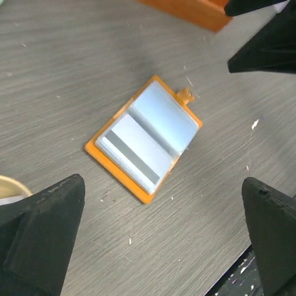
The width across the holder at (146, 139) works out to 10.3 cm.
